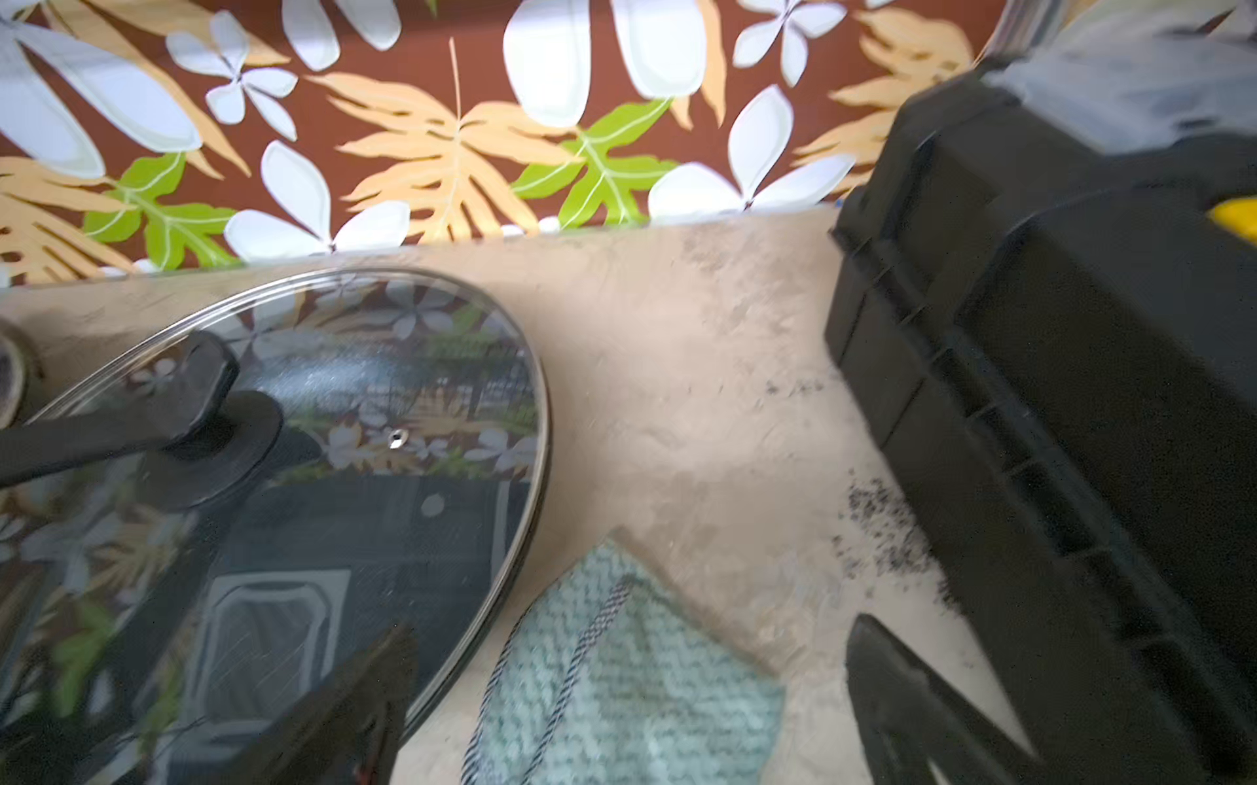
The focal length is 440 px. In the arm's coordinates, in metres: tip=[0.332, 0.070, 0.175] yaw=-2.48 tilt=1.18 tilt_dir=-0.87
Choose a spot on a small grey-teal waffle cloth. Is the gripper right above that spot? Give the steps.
Small grey-teal waffle cloth: pixel (647, 685)
Going straight down, the gripper lands at: (656, 730)
Gap right in the picture: about -0.004 m
Gap up in the picture: about 0.017 m
Picture right, in the arm's axes = (cos(yaw), sin(yaw)) = (cos(-2.48), sin(-2.48)) = (-0.789, -0.614)
Picture up, in the arm's axes = (-sin(yaw), cos(yaw)) = (0.614, -0.789)
Move = gap right * picture right + gap up * picture up = -0.004 * (-0.789, -0.614) + 0.017 * (0.614, -0.789) = (0.014, -0.011) m
New position = tip + move = (0.332, 0.070) + (0.014, -0.011) = (0.346, 0.059) m
Distance to move = sqrt(0.014^2 + (-0.011)^2) = 0.018 m
Lined up (within 0.02 m)? 0.018 < 0.02, so yes
